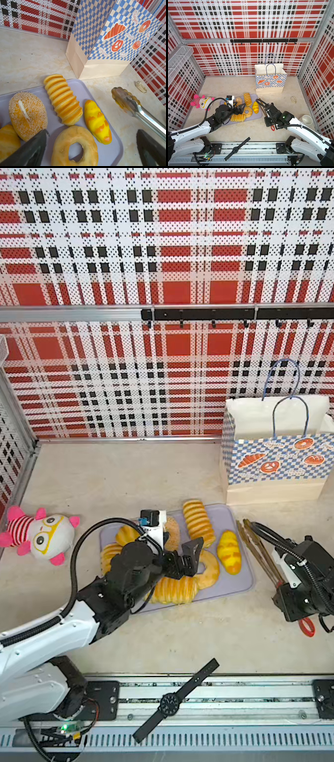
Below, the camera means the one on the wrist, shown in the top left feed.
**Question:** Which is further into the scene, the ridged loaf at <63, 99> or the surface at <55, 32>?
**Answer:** the surface at <55, 32>

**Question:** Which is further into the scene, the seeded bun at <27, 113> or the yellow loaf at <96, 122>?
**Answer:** the yellow loaf

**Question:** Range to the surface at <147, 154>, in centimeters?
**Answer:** 7.6 centimeters

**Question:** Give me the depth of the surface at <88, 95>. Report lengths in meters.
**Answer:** 0.342 meters

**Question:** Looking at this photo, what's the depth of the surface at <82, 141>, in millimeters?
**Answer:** 221 millimeters

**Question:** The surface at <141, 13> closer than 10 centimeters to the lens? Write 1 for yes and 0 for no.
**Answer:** 0

